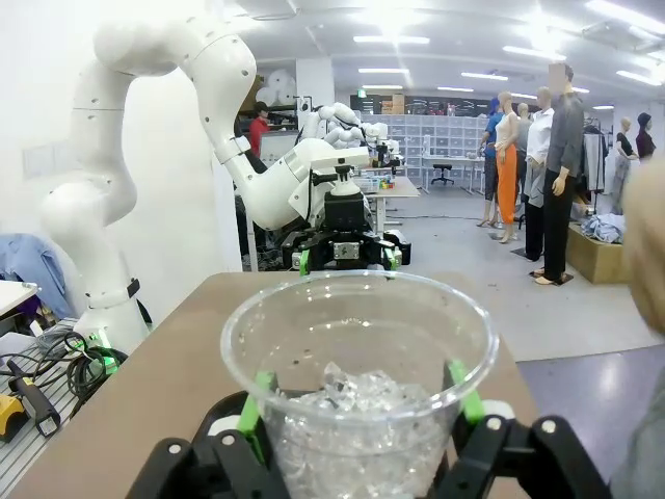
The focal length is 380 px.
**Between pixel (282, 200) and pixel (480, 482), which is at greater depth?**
pixel (282, 200)

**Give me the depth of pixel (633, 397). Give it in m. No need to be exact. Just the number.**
1.4

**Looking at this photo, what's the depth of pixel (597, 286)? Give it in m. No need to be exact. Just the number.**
2.7

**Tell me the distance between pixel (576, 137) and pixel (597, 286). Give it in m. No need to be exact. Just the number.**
1.3

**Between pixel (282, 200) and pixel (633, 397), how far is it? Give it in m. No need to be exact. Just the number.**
2.1

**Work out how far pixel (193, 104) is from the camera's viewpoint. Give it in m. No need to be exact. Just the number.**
1.5

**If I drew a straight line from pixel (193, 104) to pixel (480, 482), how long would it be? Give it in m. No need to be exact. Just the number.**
1.8

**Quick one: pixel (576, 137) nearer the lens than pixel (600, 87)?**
yes

